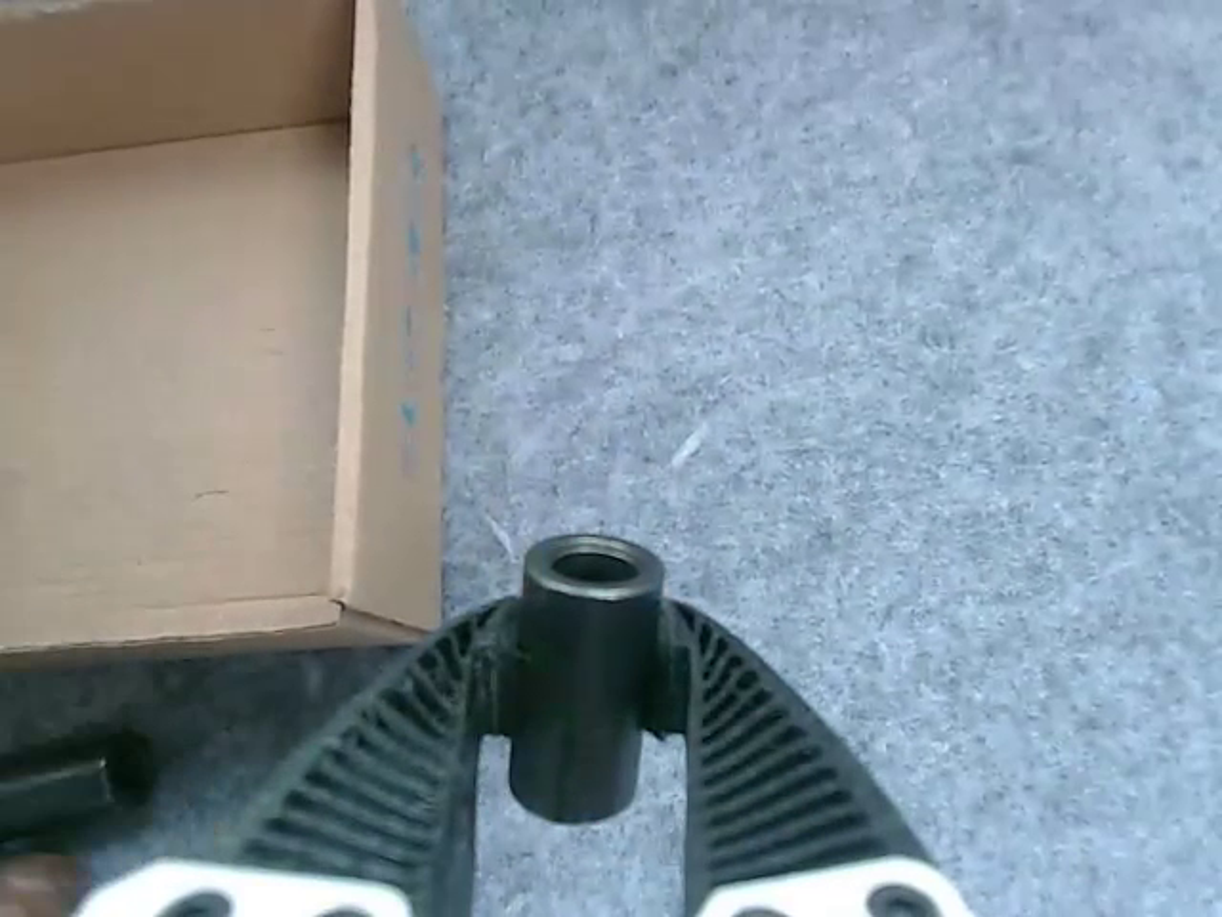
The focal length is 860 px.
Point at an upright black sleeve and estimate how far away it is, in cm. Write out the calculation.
Pixel: (583, 669)
Opposite edges: (557, 822), (610, 538)
Size in the image = √((610 - 557)² + (822 - 538)²) = 289 px
Physical size ≈ 4.1 cm
Depth = focal length · physical size / size in the image = 860 · 4.1 / 289 = 12.2 cm
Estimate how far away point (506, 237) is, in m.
0.238
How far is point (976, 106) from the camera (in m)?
0.236
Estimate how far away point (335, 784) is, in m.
0.086
